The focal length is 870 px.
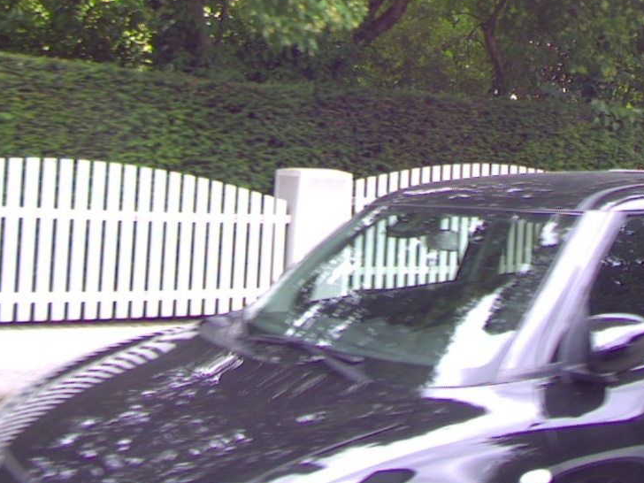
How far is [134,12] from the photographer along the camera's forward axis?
860cm

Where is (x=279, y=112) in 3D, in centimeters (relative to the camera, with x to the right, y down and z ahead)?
(-32, -93, 646)

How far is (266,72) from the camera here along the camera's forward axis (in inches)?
308

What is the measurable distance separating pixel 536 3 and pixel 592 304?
4762mm

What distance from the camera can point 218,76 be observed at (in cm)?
641

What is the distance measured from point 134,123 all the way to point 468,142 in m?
3.00

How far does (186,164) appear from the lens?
20.2ft

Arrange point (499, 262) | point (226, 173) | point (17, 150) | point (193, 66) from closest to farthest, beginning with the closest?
point (499, 262), point (17, 150), point (226, 173), point (193, 66)

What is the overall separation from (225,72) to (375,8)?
11.9 ft

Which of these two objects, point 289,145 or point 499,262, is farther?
point 289,145

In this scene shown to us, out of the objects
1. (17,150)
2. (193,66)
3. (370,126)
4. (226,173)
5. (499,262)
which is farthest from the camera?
(193,66)

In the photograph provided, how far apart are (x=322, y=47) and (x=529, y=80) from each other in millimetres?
3238

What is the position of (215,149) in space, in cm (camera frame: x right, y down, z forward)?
(-78, -64, 623)

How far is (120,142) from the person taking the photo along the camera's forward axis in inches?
230

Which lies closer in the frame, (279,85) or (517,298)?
(517,298)

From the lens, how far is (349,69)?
26.1 feet

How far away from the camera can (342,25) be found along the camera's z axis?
5.38 meters

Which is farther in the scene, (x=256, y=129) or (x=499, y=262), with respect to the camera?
(x=256, y=129)

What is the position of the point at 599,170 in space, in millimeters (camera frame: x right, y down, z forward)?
(2532, -640, 8062)

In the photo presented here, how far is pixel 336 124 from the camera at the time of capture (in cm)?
673

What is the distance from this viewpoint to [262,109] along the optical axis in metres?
6.36

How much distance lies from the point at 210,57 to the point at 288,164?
155 centimetres

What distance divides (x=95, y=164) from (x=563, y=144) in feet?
14.7
